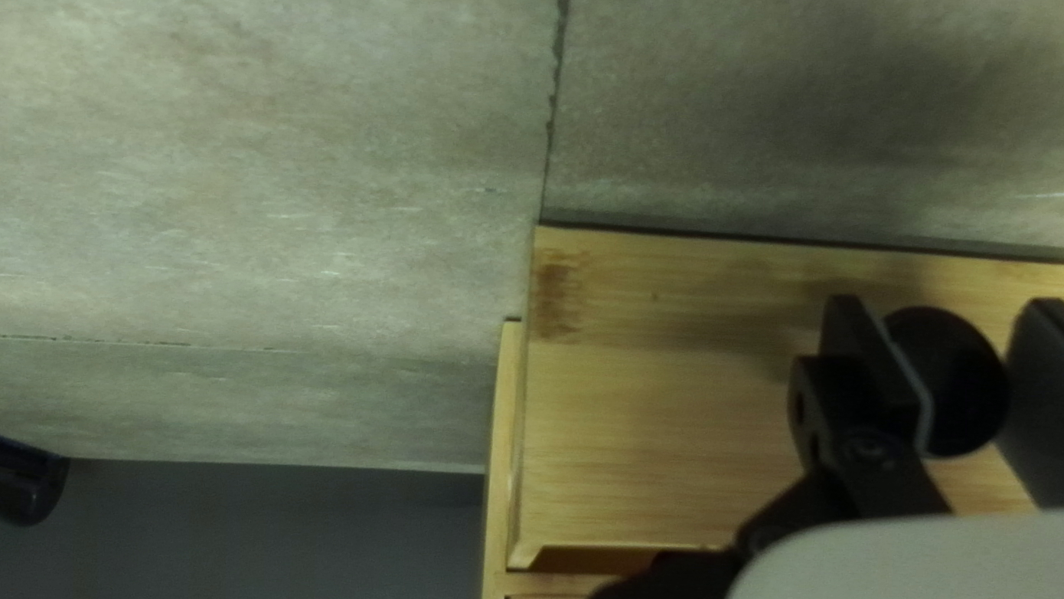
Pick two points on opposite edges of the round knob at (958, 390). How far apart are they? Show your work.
True span: about 2.9 cm
Opposite edges: (931, 307), (977, 449)
Apparent span = sqrt((977 - 931)^2 + (449 - 307)^2) = 149 px
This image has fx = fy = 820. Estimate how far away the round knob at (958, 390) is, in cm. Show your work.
Distance = focal length * true span / apparent span = 820 * 2.9 / 149 = 16.0 cm
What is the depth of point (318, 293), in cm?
25.1
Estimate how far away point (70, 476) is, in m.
0.587
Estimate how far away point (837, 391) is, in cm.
13.6
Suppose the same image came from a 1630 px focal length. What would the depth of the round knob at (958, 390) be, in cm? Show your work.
Distance = focal length * true span / apparent span = 1630 * 2.9 / 149 = 31.7 cm
